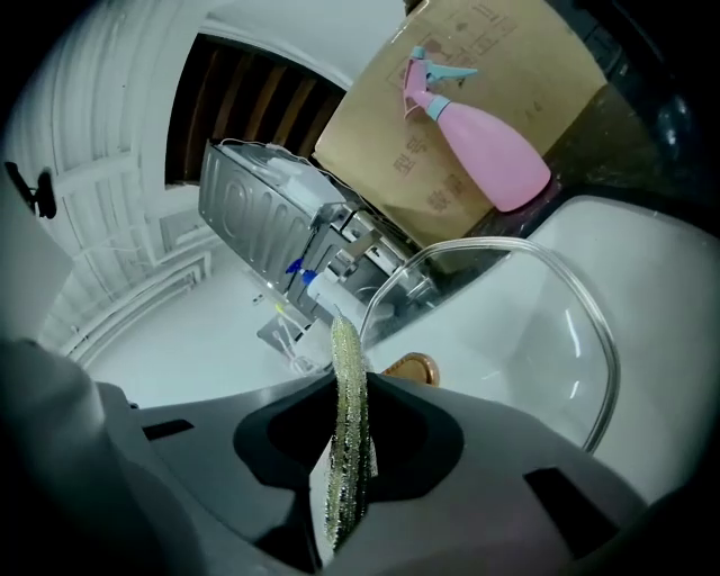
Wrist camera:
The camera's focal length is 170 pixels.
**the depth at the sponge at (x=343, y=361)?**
97 mm

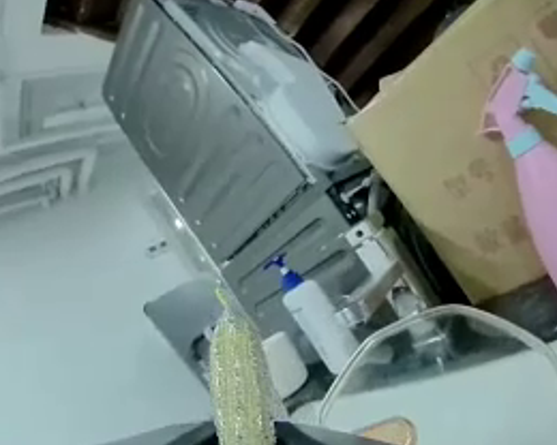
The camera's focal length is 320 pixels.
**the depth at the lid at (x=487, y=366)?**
272 mm

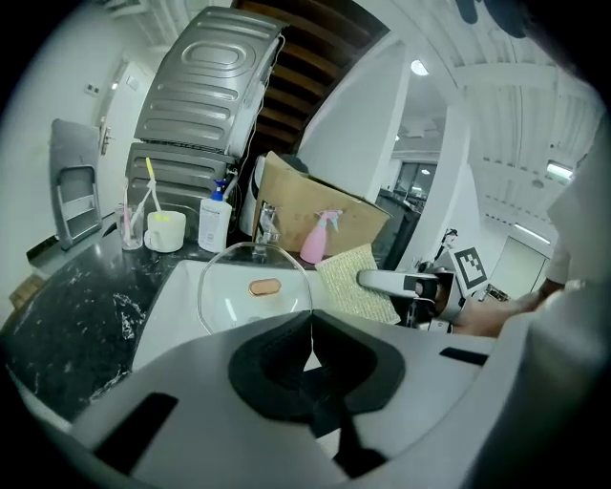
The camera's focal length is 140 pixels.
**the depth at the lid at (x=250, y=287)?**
296 mm

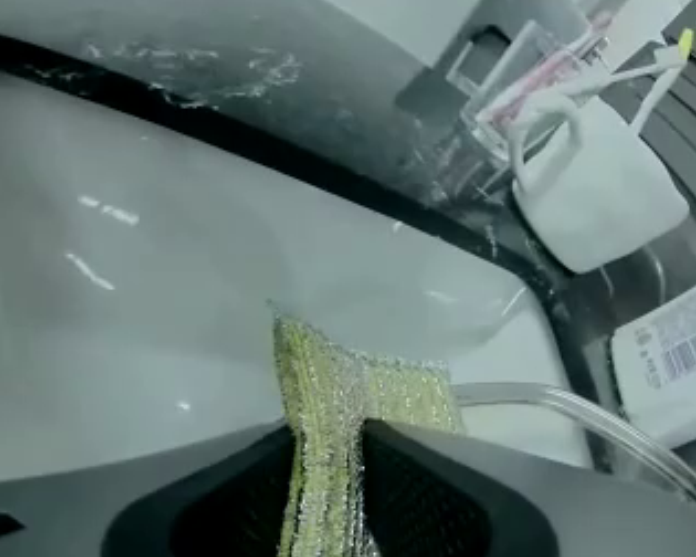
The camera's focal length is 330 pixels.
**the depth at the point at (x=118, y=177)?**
106 mm

